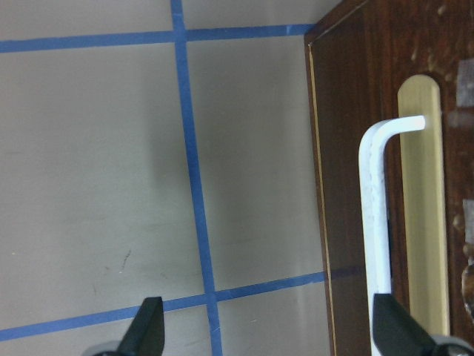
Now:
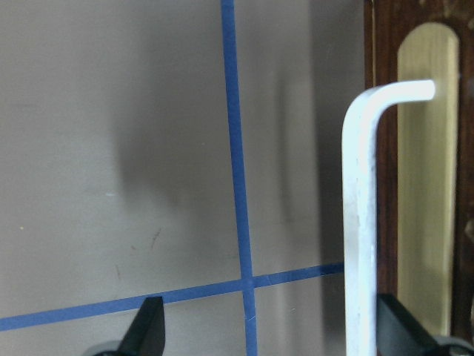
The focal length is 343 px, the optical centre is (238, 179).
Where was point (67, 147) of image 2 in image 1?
[50, 184]
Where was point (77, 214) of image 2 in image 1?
[59, 240]
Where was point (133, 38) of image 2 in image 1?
[102, 92]
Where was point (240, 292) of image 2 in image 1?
[204, 306]
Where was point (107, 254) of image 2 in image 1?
[85, 274]
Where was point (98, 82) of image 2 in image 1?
[74, 129]
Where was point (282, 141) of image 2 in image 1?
[236, 171]
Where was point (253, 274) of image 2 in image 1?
[216, 289]
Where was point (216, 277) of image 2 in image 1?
[182, 292]
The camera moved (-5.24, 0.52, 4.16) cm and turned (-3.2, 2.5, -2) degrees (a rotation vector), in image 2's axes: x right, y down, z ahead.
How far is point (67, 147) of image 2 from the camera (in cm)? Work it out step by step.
In image 1: (50, 184)
Lens distortion: small
Corrected for the turn = (50, 184) rotated by (3.2, -2.5, 2) degrees = (30, 158)
Disparity in x = 30 - 67 = -37 px
Pixels from centre = 30 - 238 = -208 px
Depth = (focal length × move right - pixels from centre × move ahead) / disparity = (343 × (-5.24) - (-208) × 4.16) / (-37) = (-1797.32 - (-865.28)) / (-37) = -932.04 / (-37) = 25.2 cm
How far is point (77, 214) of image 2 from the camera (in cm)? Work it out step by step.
In image 1: (59, 240)
Lens distortion: small
Corrected for the turn = (59, 240) rotated by (3.2, -2.5, 2) degrees = (39, 215)
Disparity in x = 39 - 77 = -38 px
Pixels from centre = 39 - 238 = -199 px
Depth = (focal length × move right - pixels from centre × move ahead) / disparity = (343 × (-5.24) - (-199) × 4.16) / (-38) = (-1797.32 - (-827.84)) / (-38) = -969.48 / (-38) = 25.5 cm
